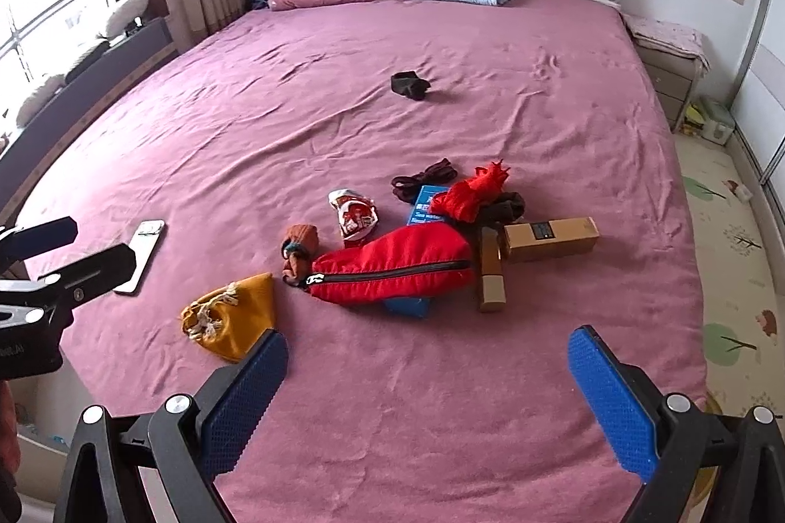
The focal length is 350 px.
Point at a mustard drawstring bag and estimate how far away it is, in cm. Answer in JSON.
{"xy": [234, 323], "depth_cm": 36.0}
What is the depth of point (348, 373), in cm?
35.3
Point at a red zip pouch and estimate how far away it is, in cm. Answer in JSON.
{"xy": [393, 267], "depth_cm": 38.0}
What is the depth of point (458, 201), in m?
0.397
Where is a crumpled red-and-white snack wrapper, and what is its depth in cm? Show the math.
Pixel: (355, 216)
Opposite edges: (337, 220), (374, 206)
Span in the image = √((374 − 337)² + (220 − 206)²) = 40 px
Real span ≈ 5.5 cm
Depth = focal length × real span ÷ span in the image = 350 × 5.5 ÷ 40 = 48.1 cm
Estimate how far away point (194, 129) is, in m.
0.704
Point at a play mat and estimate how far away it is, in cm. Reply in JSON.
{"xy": [727, 260], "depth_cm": 99.7}
